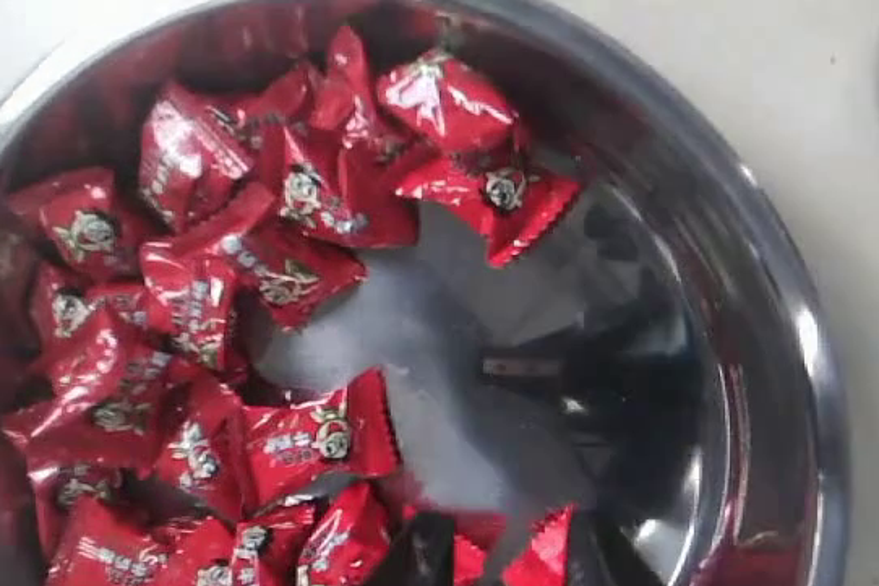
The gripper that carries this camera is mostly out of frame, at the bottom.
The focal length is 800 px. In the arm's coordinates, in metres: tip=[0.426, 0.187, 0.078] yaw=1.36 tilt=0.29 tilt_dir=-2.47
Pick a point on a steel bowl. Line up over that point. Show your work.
Steel bowl: at (711, 447)
Going straight down, the gripper lands at: (589, 418)
Gap right in the image ≈ 0.031 m
Gap up in the image ≈ -0.006 m
Image right, in the arm's axes = (cos(yaw), sin(yaw)) = (cos(1.36), sin(1.36)) = (0.209, 0.978)
Image up, in the arm's axes = (-sin(yaw), cos(yaw)) = (-0.978, 0.209)
Move = gap right × image right + gap up × image up = 0.031 × (0.209, 0.978) + (-0.006) × (-0.978, 0.209) = (0.012, 0.029) m
New position = tip + move = (0.426, 0.187) + (0.012, 0.029) = (0.438, 0.216) m
Distance to move = √(0.012² + 0.029²) = 0.031 m
Lined up already (within 0.02 m)? 0.031 ≥ 0.02, so no
